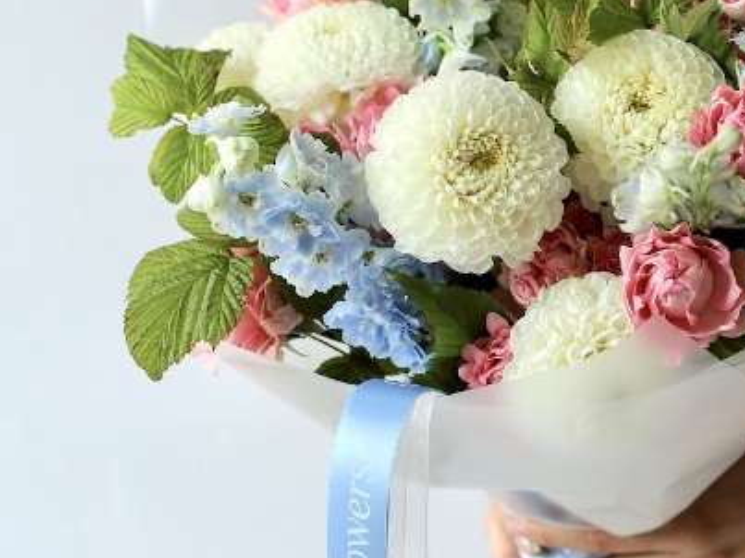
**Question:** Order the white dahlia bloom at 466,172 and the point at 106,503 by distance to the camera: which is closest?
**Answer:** The white dahlia bloom at 466,172 is closer.

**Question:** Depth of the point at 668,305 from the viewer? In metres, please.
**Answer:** The depth is 0.810 m.

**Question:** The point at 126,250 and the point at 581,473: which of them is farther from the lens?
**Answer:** I'd go with the point at 126,250.

